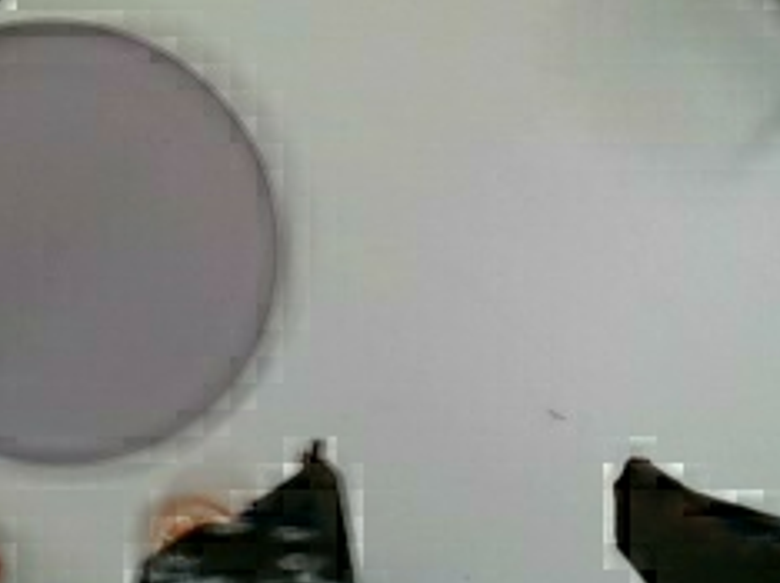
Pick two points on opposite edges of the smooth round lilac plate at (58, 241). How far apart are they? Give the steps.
True size ≈ 23.0 cm
Opposite edges: (46, 25), (71, 461)
Size in the image = √((71 - 46)² + (461 - 25)²) = 437 px
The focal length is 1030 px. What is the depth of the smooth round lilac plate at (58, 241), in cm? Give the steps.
Depth = focal length · true size / size in the image = 1030 · 23.0 / 437 = 54.2 cm
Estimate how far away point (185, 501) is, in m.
0.545
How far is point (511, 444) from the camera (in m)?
0.551
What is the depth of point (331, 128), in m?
0.552
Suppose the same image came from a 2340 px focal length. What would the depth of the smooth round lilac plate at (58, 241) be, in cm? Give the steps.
Depth = focal length · true size / size in the image = 2340 · 23.0 / 437 = 123.2 cm
